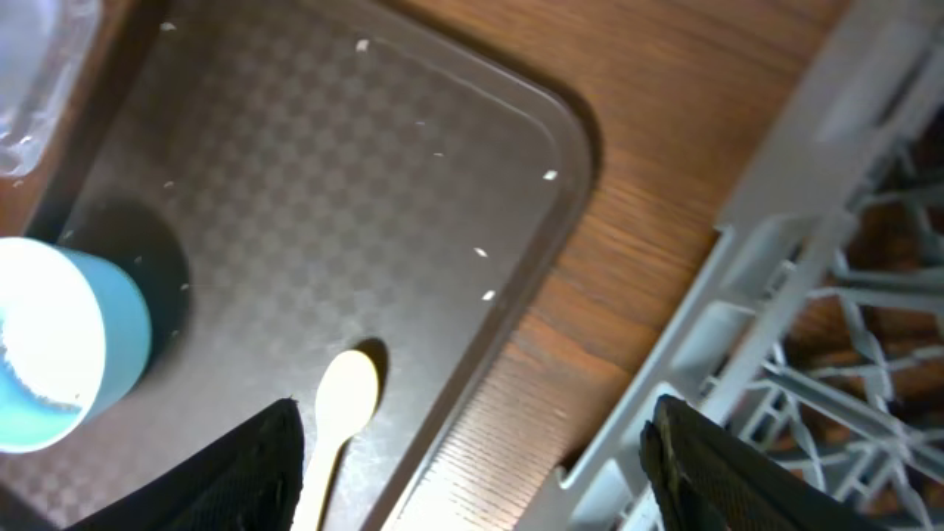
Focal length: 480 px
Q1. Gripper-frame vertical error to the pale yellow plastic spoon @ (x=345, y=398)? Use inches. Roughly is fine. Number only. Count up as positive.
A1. -5

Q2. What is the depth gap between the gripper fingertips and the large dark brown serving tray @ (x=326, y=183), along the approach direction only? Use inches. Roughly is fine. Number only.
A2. 8

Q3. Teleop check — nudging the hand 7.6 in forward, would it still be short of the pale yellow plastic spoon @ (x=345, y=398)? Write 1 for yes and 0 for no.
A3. 0

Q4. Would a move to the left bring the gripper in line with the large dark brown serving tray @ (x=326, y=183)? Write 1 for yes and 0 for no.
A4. 1

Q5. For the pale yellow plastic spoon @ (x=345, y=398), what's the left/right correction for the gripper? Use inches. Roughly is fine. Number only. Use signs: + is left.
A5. +3

